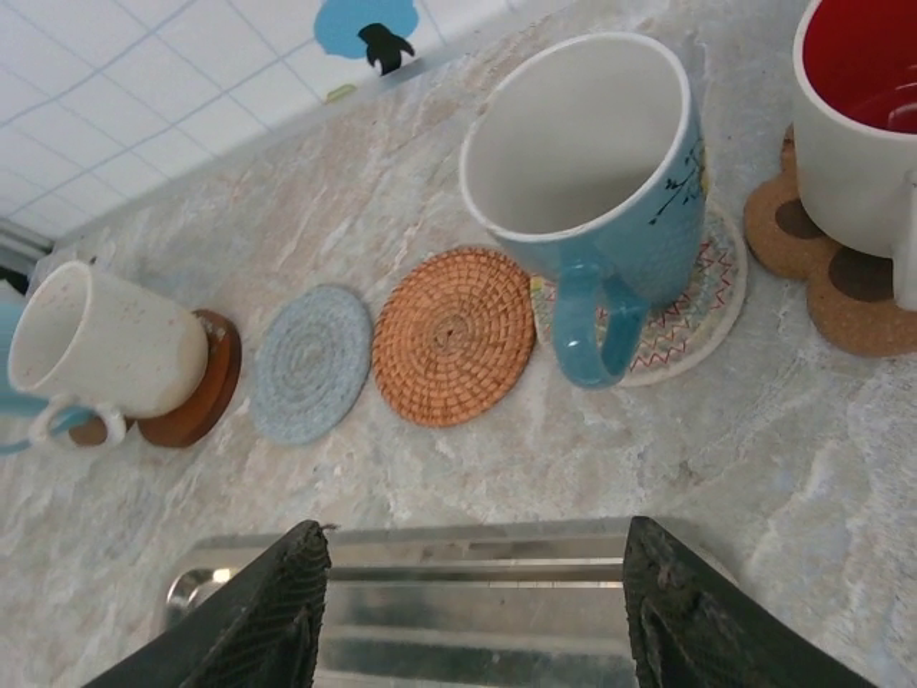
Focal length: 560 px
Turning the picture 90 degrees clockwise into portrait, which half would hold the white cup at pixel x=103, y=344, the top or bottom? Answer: top
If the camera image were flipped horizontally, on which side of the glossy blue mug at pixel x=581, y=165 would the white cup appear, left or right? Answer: right
